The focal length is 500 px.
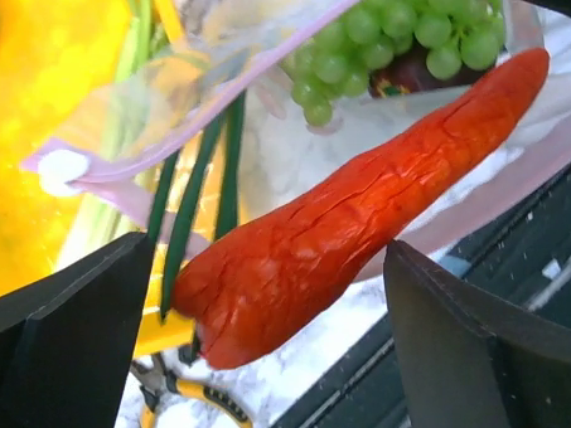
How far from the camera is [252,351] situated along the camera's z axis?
13.5cm

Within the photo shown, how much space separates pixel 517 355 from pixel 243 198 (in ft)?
1.273

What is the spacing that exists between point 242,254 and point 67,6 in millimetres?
384

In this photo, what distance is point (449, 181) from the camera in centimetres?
14.7

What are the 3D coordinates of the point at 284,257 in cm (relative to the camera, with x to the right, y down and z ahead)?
(0.0, 1.1, 13.2)

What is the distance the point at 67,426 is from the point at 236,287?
51mm

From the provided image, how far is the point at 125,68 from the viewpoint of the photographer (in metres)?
0.393

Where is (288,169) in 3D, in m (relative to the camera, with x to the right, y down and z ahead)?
(0.002, -0.040, 0.442)

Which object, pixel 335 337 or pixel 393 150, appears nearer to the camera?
pixel 393 150

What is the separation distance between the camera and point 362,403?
1.595 ft

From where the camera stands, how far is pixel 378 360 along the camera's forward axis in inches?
18.78

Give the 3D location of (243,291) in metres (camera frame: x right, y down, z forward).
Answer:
(-0.011, 0.020, 0.130)

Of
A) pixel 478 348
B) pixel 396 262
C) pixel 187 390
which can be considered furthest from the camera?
pixel 187 390

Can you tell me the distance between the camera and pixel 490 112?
0.486 ft

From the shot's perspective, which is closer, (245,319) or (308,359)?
(245,319)

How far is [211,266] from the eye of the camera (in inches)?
5.26

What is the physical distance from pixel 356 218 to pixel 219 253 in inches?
1.52

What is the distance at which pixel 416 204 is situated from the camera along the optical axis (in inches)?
5.64

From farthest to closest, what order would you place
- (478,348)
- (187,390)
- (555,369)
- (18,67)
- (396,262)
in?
(187,390)
(18,67)
(396,262)
(478,348)
(555,369)

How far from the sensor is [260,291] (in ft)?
0.427

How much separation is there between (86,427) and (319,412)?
42.3 centimetres

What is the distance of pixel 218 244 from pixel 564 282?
421 millimetres

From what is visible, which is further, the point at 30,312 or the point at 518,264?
the point at 518,264
